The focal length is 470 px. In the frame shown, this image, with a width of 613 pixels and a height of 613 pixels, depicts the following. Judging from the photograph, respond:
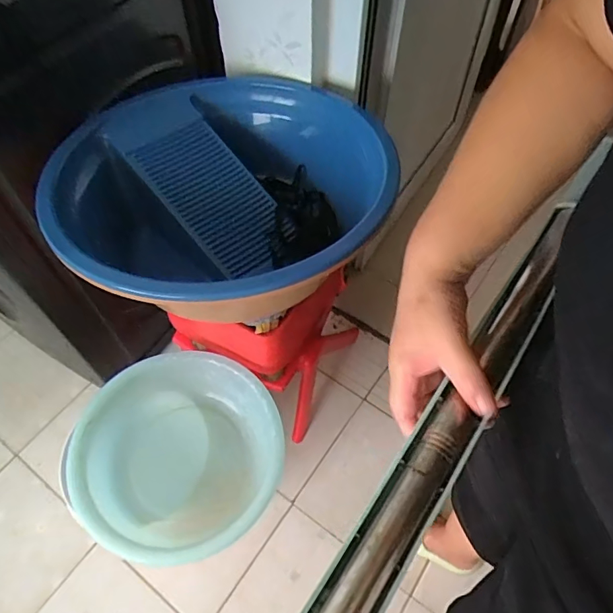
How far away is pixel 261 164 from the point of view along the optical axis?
2.759 ft

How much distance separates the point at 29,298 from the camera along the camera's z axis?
2.798 feet

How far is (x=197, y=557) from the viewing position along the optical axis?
2.184 ft

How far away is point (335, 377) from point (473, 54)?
3.649ft

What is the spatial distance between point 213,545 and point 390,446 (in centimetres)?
61.6

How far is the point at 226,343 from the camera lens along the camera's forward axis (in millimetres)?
838

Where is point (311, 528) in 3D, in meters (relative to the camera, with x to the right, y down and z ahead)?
(0.011, 0.498, 1.058)

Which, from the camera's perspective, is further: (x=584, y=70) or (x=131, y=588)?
(x=131, y=588)

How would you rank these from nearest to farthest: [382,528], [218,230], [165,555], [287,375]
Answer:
[382,528] → [165,555] → [218,230] → [287,375]

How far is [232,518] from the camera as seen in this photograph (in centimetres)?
78.4

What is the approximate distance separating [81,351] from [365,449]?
2.302 ft

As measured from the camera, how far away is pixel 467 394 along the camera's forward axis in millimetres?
310

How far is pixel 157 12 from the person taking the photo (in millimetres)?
865

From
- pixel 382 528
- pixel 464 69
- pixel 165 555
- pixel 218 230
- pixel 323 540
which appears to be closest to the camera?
pixel 382 528

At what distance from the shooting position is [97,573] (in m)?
1.003

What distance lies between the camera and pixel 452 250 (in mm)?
341

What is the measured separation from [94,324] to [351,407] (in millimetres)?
641

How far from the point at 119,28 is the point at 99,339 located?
0.601 m

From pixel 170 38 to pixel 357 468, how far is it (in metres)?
1.032

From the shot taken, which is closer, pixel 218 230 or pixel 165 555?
pixel 165 555

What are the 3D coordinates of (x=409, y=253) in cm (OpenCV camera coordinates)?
(7.6, -3.9, 34.7)

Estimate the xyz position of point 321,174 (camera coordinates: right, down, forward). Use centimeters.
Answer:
(2.7, -24.2, 86.3)

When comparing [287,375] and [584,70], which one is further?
[287,375]
